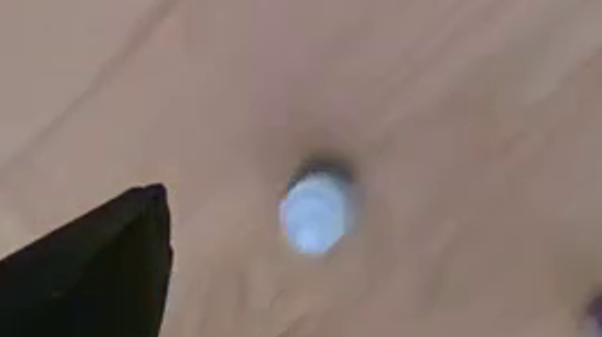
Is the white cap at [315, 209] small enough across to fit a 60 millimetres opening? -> Yes
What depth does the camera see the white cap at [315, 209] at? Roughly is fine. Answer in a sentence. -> I'd say 191 millimetres.
